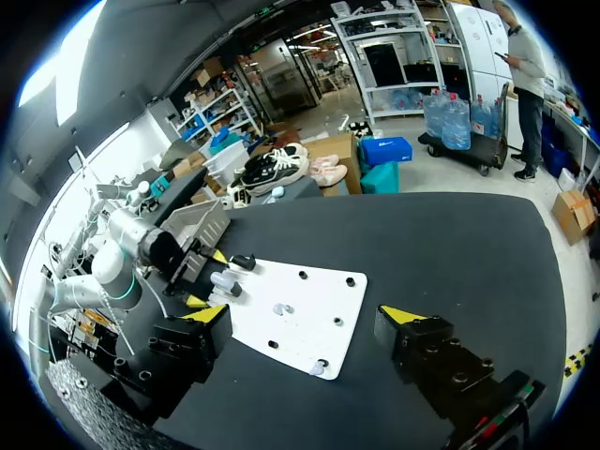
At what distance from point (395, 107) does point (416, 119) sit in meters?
0.370

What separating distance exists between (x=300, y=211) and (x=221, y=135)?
251.4 cm

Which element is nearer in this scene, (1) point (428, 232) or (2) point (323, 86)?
(1) point (428, 232)

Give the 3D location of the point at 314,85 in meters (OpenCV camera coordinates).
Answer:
(0.281, -4.063, 4.243)

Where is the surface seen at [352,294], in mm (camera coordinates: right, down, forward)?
(68, 85, 266)

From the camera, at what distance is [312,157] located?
1.187 m

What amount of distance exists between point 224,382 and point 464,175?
1.964m

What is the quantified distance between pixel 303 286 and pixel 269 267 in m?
0.086

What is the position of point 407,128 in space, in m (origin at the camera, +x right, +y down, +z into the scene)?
(1.365, -1.411, 2.084)

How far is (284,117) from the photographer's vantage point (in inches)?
152.76

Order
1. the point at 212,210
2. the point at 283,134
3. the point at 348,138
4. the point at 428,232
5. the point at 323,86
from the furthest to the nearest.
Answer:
the point at 323,86 > the point at 283,134 > the point at 348,138 > the point at 212,210 > the point at 428,232

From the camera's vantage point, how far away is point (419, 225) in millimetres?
299

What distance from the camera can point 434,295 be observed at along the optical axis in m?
0.217

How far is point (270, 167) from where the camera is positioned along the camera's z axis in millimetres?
787

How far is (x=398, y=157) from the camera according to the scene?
1147 millimetres

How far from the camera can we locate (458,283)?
8.18 inches

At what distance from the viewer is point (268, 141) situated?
2613mm

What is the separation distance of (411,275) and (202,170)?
5.266 ft

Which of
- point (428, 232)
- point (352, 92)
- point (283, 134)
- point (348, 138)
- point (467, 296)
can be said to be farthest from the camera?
point (352, 92)

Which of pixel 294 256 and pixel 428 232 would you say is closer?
pixel 428 232

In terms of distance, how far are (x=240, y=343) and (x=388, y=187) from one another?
122.8 centimetres

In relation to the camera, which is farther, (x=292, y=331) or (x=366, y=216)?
(x=366, y=216)

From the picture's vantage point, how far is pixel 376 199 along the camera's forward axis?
1.256ft
